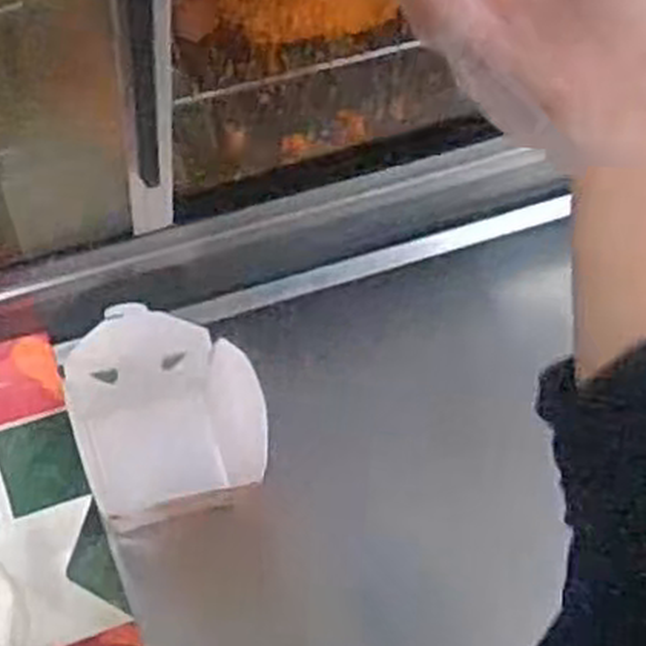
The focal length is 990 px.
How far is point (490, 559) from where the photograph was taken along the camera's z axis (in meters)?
0.721

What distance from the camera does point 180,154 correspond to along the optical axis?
0.615 metres

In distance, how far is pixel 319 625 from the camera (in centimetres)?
73.3

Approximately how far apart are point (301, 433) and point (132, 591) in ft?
0.572

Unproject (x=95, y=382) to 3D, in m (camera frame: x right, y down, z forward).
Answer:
(-0.153, 0.040, 0.651)

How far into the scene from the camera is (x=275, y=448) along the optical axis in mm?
744

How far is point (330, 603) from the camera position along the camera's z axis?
0.736m

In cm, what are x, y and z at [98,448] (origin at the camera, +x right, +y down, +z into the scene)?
(-15.3, 8.6, 65.6)

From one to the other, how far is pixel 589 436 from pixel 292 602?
0.357 m

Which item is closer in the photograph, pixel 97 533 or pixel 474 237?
pixel 97 533

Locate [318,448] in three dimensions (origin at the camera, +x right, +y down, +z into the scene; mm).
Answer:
(-4, 96, 745)

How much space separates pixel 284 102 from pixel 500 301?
0.210m

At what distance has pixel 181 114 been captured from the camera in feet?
1.997

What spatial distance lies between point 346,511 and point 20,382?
0.277 meters

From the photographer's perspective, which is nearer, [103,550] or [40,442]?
[40,442]

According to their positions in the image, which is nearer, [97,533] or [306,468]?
[97,533]

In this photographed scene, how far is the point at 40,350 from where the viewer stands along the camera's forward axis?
1.953ft

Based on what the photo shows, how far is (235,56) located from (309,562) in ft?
1.203

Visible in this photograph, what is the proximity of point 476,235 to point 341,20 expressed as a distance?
188mm

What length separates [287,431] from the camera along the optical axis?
0.743 meters

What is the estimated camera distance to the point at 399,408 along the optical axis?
2.433 ft

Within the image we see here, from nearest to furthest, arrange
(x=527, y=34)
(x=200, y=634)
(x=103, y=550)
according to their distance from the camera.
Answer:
(x=527, y=34) < (x=103, y=550) < (x=200, y=634)

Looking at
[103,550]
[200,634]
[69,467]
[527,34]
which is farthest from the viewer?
[200,634]
